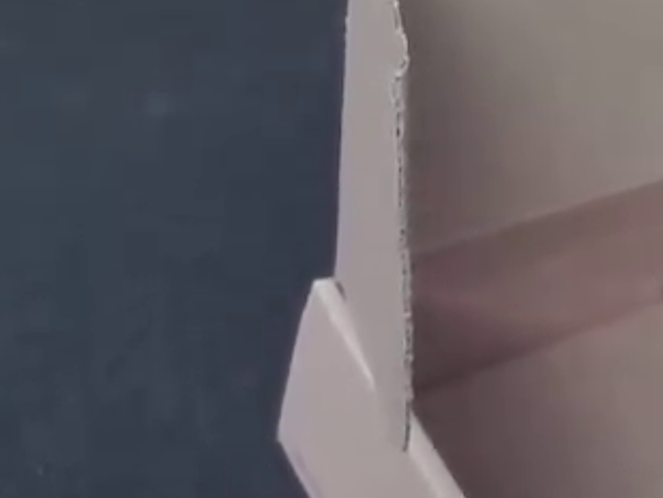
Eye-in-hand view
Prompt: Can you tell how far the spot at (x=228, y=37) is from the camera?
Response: around 509 millimetres

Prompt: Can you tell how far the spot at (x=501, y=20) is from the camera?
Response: around 310 millimetres

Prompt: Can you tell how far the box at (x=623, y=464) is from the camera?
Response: around 406 millimetres

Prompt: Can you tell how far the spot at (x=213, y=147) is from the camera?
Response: around 468 millimetres

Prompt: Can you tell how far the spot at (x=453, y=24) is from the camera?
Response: around 304 millimetres

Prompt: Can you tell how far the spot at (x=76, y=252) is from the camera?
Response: around 424 millimetres

